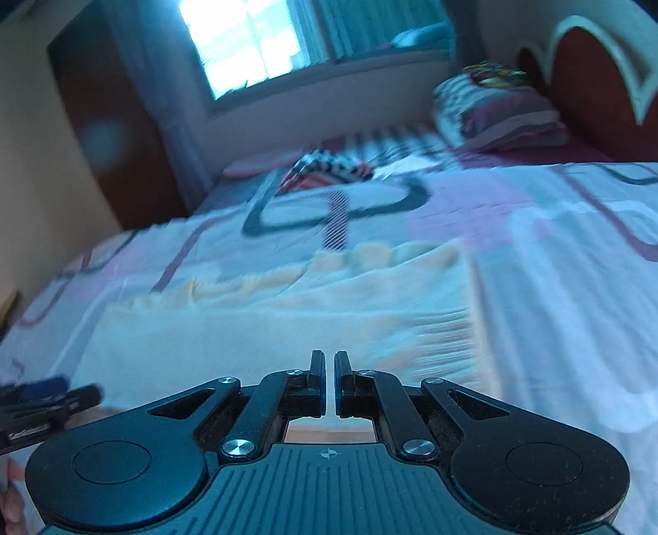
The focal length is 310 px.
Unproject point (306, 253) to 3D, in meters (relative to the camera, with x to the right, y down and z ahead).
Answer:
(-0.024, -0.032, 0.321)

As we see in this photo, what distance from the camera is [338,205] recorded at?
38.3cm

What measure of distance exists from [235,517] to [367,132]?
1854 millimetres

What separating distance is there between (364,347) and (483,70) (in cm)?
152.9

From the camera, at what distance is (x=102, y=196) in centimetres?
203.7

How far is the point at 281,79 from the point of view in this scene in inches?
60.60

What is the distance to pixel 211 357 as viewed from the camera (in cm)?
23.1

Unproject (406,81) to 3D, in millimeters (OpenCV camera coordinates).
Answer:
(449, -1176, 1459)

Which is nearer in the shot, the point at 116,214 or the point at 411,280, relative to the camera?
the point at 411,280

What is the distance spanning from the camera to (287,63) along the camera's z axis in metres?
1.615

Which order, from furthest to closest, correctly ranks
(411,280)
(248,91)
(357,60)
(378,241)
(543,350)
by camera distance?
(248,91), (357,60), (378,241), (411,280), (543,350)

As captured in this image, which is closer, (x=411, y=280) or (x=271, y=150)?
(x=411, y=280)

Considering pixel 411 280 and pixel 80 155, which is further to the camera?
pixel 80 155

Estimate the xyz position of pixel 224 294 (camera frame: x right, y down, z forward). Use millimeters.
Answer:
(-105, 10, 298)

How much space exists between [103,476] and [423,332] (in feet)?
0.637

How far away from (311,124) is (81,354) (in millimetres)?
1755

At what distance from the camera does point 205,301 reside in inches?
11.73

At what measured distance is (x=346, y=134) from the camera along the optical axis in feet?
5.582

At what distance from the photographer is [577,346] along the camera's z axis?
152 millimetres

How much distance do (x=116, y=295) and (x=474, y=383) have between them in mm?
447

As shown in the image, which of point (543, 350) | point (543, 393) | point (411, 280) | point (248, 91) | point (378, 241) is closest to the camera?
point (543, 393)

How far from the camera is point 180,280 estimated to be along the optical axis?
0.352 meters

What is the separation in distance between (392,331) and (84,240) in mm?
2642
